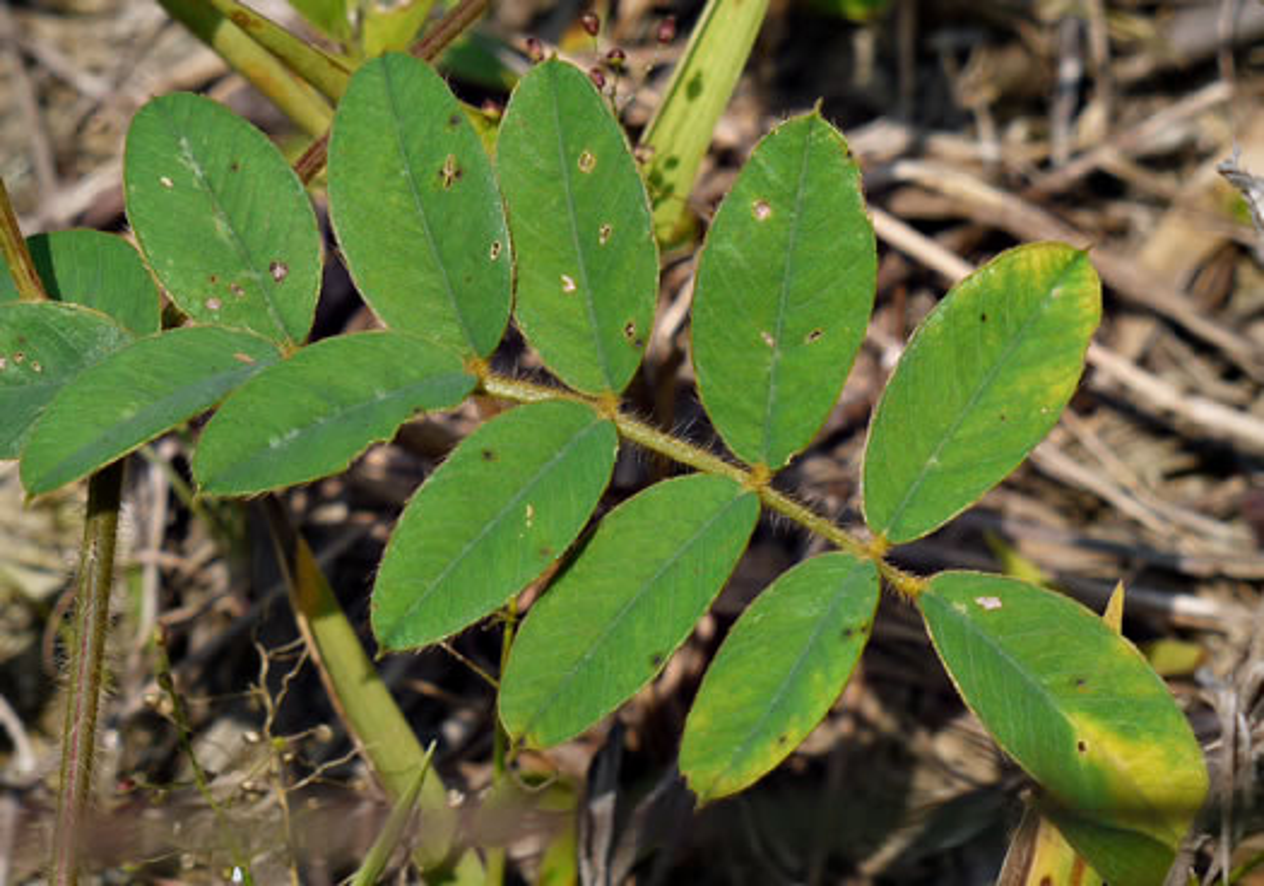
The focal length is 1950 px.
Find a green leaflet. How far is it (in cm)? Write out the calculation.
Location: (783, 292)
Endpoints: (754, 463), (814, 114)
Apparent size = √((814 - 754)² + (463 - 114)²) = 354 px
Physical size ≈ 2.5 cm
Distance from the camera = focal length × physical size / apparent size = 1950 × 2.5 / 354 = 13.8 cm
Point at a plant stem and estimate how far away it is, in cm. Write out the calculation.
Location: (716, 468)
Endpoints: (485, 371), (923, 583)
Apparent size = √((923 - 485)² + (583 - 371)²) = 487 px
Physical size ≈ 3.5 cm
Distance from the camera = focal length × physical size / apparent size = 1950 × 3.5 / 487 = 14.0 cm
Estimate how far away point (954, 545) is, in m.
0.196
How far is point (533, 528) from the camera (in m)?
0.134
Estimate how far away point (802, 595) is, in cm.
13.5
